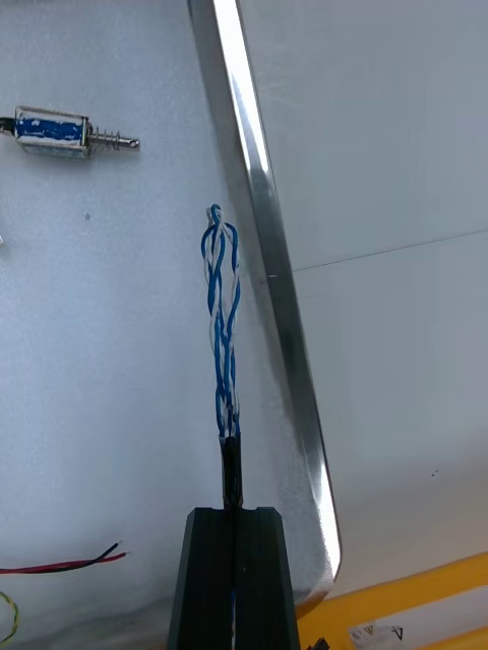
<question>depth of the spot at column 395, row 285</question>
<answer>It's roughly 225 mm from the lens.</answer>
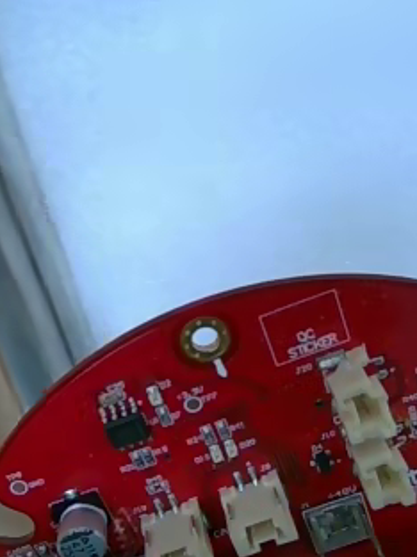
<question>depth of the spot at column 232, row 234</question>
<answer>It's roughly 219 mm from the lens.</answer>
